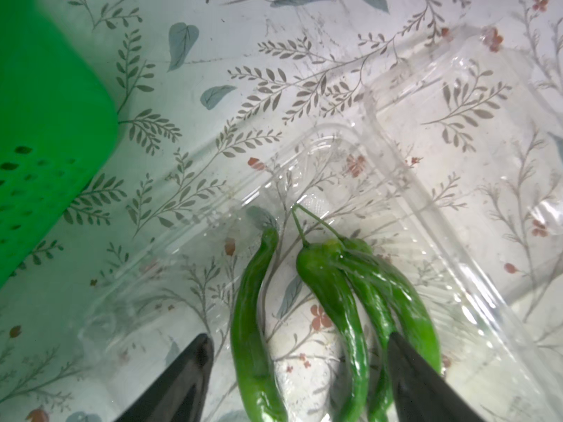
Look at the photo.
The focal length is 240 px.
How far does the green basket @ (19, 174) sit to either side of the jaws? A rough figure will do. 11 centimeters to the left
From the camera, how far is the green basket @ (19, 174)? A rough figure will do. 9 centimeters
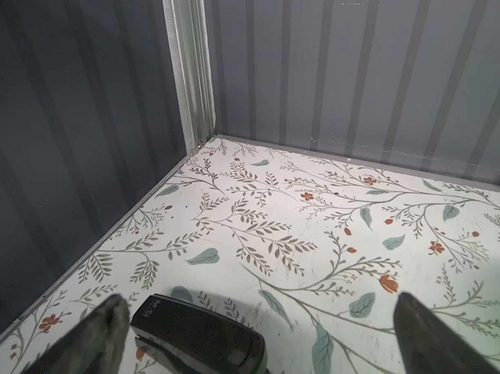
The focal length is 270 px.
How far does the stapler @ (197, 342) sit to either side of the jaws? A rough figure will do. 4 centimeters to the left
From the camera, how far is the stapler @ (197, 342)? A rough figure will do. 17 centimeters
